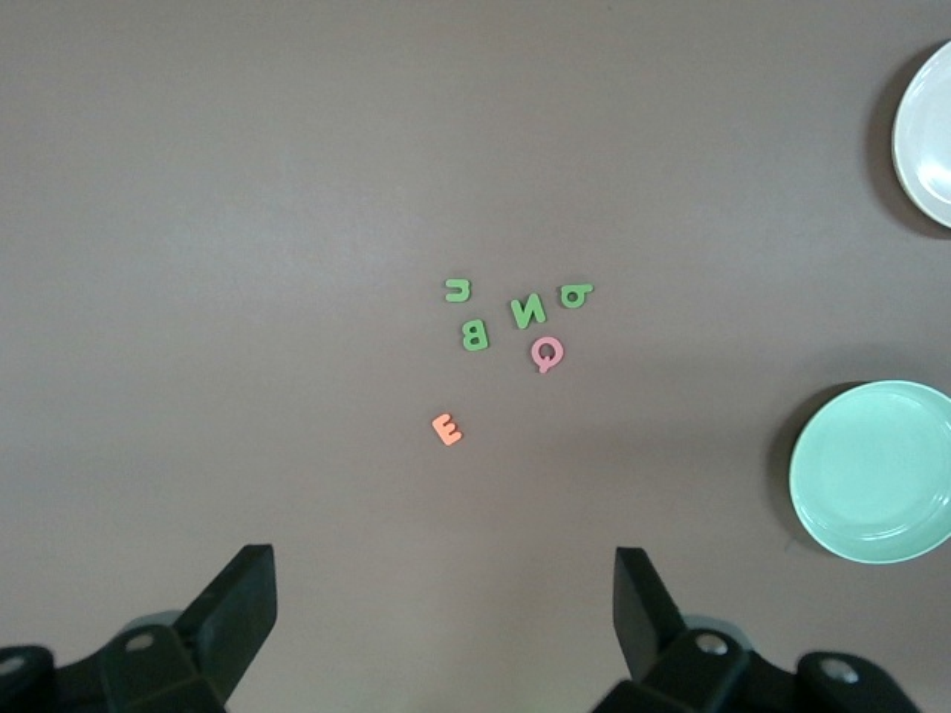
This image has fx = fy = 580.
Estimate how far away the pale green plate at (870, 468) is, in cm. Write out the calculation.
Real size ~ 19.5 cm
Edges: (870, 383), (870, 562)
Apparent size = 562 - 383 = 179 px
Depth = focal length * real size / apparent size = 580 * 19.5 / 179 = 63.2 cm
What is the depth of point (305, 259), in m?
0.61
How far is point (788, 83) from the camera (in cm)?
58.0
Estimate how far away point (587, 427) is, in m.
0.63
